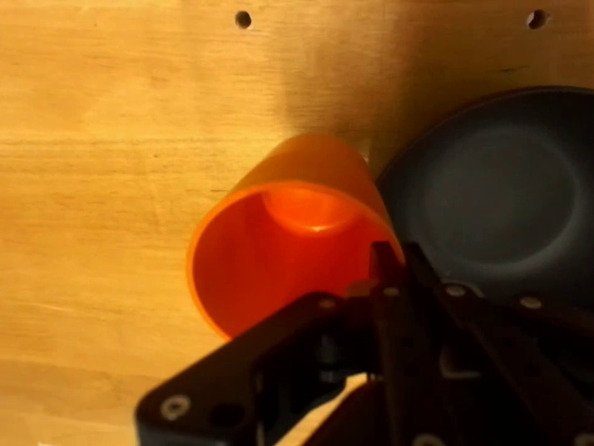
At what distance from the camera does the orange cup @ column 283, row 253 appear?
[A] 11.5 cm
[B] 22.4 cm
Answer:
B
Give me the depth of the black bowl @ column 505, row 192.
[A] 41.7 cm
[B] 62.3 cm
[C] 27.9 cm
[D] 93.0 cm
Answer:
C
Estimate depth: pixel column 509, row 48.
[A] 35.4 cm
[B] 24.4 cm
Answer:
B
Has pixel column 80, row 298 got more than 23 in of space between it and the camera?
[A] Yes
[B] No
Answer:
B
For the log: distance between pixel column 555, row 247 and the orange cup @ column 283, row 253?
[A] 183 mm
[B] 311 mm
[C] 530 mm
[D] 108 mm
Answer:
A
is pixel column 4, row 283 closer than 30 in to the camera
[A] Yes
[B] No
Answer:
A
